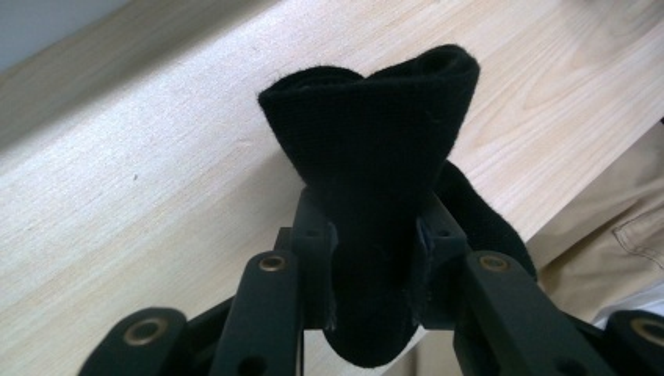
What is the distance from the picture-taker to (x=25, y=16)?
0.11 m

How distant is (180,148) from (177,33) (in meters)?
0.05

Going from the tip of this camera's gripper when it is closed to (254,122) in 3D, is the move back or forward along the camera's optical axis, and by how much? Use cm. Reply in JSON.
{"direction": "forward", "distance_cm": 4.7}

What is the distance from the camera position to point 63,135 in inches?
5.49

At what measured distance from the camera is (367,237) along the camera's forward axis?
9.1cm

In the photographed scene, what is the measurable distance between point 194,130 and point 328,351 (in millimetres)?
132

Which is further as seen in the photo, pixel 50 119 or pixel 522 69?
pixel 522 69

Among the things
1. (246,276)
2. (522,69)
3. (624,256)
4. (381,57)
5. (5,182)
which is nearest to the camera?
(246,276)

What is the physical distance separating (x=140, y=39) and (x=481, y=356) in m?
0.17

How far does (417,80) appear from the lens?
6.5 cm

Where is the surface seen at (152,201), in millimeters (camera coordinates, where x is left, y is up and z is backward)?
(80, -6, -152)

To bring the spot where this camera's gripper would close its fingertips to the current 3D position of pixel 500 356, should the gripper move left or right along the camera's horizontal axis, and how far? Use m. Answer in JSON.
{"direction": "right", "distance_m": 0.017}

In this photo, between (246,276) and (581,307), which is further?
(581,307)

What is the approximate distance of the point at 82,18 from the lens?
0.13 meters

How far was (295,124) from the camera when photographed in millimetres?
72

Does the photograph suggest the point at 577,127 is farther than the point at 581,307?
No

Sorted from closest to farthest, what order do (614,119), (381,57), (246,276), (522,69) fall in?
(246,276)
(381,57)
(522,69)
(614,119)

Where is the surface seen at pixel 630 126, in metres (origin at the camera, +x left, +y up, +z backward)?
(-0.201, 0.042, -0.227)

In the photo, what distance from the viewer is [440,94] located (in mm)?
67

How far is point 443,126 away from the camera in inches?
2.82

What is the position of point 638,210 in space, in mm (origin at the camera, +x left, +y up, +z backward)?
(-281, -21, -310)

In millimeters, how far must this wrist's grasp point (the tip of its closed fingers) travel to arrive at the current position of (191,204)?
86

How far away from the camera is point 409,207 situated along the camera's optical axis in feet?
0.29

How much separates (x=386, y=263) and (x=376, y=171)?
29mm

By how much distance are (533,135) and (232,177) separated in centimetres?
17.8

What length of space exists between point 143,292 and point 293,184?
3.33 inches

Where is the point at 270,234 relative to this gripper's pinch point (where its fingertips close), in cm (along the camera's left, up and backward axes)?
(4.0, -1.5, -5.4)
